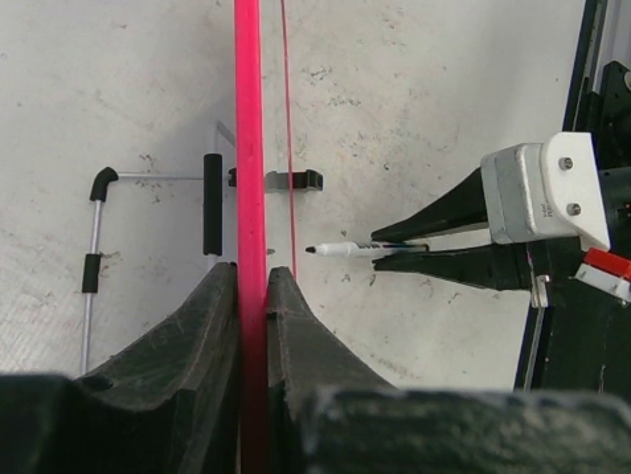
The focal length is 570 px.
the spot at pixel (471, 62) z-depth: 58.5 cm
lens-to-spot at pixel (446, 159) distance: 53.9 cm
the spot at pixel (303, 330) depth value: 9.7 cm
z offset the spot at pixel (585, 241) from the spot at pixel (318, 351): 16.7 cm
farther object (the spot at pixel (607, 151) | the spot at pixel (54, 27)): The spot at pixel (607, 151)
